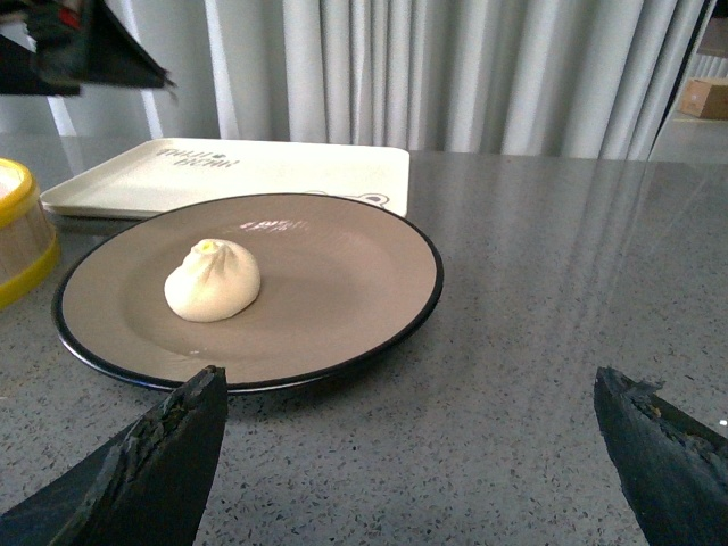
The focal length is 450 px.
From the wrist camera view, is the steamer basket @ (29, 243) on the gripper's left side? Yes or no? Yes.
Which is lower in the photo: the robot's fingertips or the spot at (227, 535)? The spot at (227, 535).
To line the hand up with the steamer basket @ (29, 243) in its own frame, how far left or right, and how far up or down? 0.259 m to the left; 0.076 m down.
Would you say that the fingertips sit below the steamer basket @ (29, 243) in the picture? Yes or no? Yes.
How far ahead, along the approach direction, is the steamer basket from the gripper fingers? Approximately 0.226 m.
